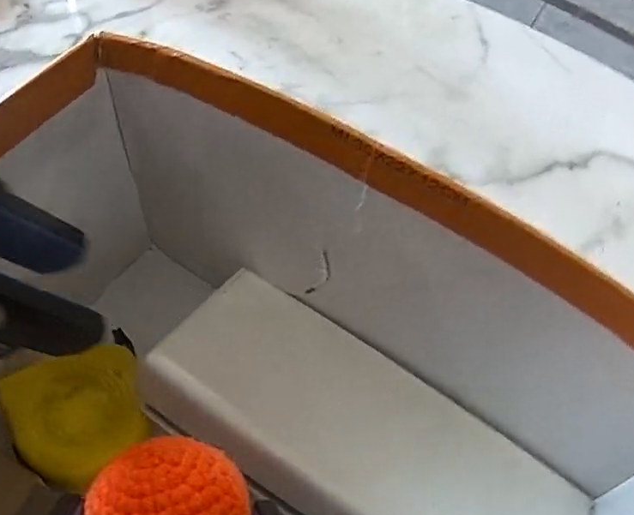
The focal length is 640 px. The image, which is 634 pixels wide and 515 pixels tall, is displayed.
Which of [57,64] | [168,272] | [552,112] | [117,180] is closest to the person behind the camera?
[57,64]

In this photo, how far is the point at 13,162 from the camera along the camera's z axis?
7.32 inches

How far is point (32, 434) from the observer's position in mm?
194

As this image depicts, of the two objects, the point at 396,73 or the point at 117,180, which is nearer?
the point at 117,180

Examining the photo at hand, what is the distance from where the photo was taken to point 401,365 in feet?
0.699

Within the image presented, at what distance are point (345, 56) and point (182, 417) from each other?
9.85 inches

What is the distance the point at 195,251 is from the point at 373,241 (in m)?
0.081

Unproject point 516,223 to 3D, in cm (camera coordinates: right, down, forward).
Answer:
(4.7, -0.9, 14.7)

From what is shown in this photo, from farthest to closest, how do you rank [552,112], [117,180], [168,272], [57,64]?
[552,112] → [168,272] → [117,180] → [57,64]

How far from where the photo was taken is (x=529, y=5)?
121.4cm

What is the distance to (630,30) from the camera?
121.7 cm

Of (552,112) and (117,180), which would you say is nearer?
(117,180)

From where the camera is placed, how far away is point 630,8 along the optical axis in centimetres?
127.9

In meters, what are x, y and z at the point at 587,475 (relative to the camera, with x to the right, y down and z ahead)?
(0.091, 0.065, 0.189)

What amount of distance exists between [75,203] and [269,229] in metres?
0.074

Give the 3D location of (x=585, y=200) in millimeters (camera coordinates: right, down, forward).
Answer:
(143, -34, 319)

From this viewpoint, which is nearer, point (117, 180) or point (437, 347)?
point (437, 347)

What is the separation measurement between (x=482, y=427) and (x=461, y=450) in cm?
1.2

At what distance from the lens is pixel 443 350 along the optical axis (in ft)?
0.637

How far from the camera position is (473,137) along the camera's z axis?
0.337 metres

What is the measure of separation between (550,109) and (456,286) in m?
0.236

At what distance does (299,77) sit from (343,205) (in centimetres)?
20.1

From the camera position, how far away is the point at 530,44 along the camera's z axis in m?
0.402
